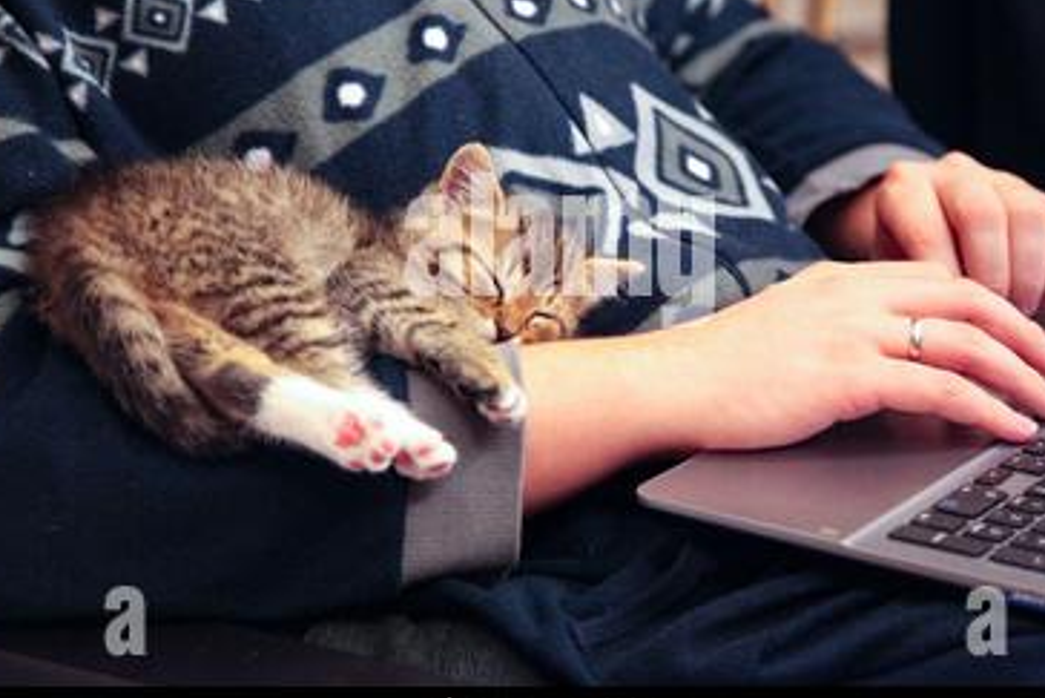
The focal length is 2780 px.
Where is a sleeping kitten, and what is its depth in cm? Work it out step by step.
Pixel: (300, 300)
Edge pixels: (35, 288), (627, 277)
Apparent size = √((627 − 35)² + (288 − 277)²) = 592 px
Actual size ≈ 23.0 cm
Depth = focal length × actual size / apparent size = 2780 × 23.0 / 592 = 108.0 cm
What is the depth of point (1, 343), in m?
1.014
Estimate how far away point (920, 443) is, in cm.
107.2
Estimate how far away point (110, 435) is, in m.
0.991
